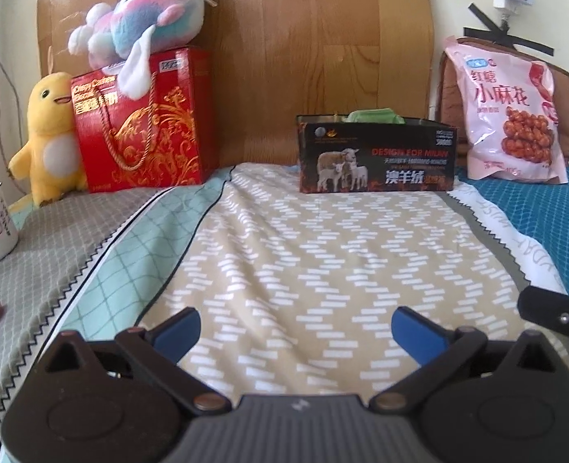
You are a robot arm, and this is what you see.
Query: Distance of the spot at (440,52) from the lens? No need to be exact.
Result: It's 39 centimeters away.
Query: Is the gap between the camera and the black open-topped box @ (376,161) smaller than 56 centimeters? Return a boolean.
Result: true
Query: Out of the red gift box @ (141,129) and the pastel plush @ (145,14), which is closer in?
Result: The closer one is the pastel plush.
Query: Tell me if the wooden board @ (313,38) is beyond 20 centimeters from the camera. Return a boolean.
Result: true
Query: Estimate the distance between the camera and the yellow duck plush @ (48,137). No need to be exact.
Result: I'd estimate 36 centimeters.
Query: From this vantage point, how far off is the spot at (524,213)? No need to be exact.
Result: Close to 27 centimeters.
